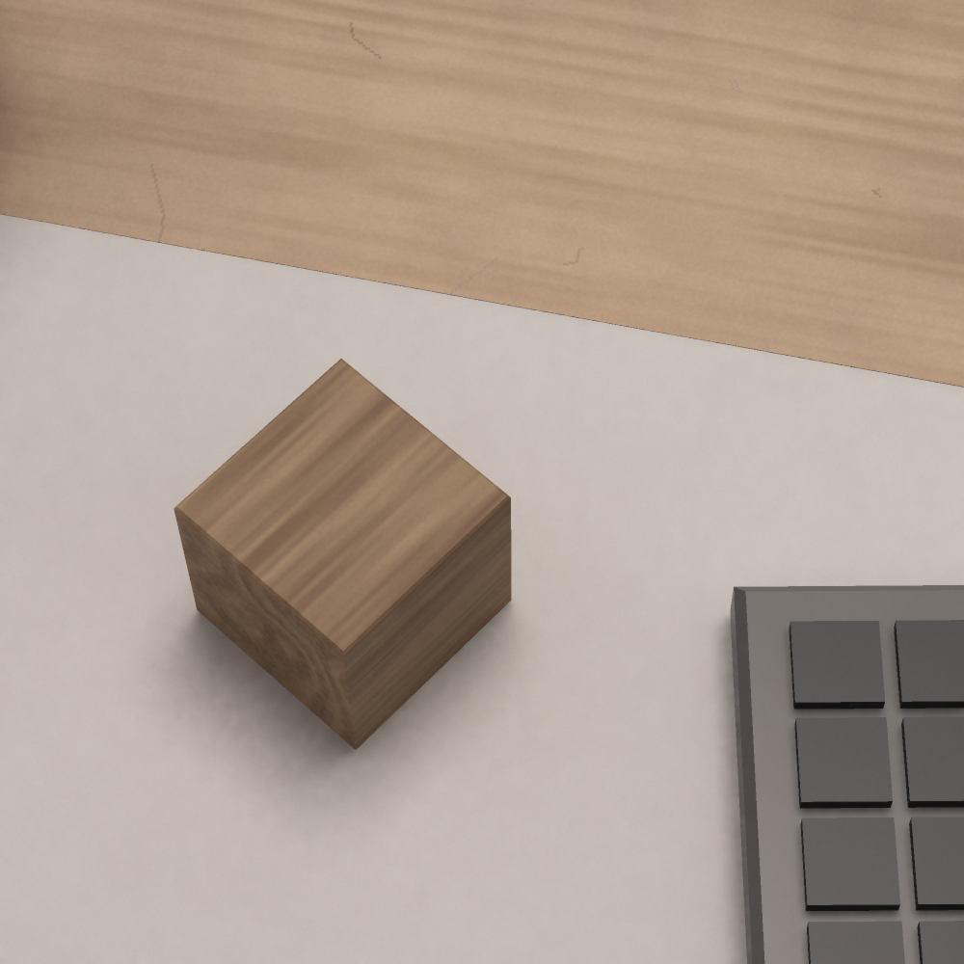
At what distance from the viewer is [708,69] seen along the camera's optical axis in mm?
595

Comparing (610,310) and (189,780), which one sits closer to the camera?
(189,780)

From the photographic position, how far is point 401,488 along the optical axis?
502 mm

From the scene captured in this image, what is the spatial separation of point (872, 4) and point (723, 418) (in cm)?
10.6

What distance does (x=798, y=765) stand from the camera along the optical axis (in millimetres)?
503

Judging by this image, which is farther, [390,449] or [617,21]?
[617,21]

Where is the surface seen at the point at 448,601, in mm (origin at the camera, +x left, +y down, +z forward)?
(6, 21, 510)

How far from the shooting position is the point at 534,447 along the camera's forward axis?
0.553 m

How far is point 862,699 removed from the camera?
508 mm

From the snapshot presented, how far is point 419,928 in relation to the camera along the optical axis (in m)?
0.507

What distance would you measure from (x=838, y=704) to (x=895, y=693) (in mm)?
11

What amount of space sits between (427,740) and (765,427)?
9.2cm

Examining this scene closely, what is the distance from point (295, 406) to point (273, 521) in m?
0.023

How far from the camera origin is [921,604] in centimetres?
52.0

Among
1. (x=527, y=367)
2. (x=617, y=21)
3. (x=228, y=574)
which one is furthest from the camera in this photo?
(x=617, y=21)

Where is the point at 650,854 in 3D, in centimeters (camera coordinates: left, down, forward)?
(-3.0, 6.7, 51.3)

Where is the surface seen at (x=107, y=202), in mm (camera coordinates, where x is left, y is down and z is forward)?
(76, -57, 581)

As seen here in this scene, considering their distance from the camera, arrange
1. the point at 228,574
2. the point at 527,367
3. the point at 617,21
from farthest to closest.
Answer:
the point at 617,21 → the point at 527,367 → the point at 228,574

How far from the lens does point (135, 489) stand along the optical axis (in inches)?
21.65

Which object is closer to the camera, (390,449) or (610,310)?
(390,449)

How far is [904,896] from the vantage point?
0.494m

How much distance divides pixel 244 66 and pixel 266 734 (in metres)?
0.152

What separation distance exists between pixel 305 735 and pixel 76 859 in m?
0.047
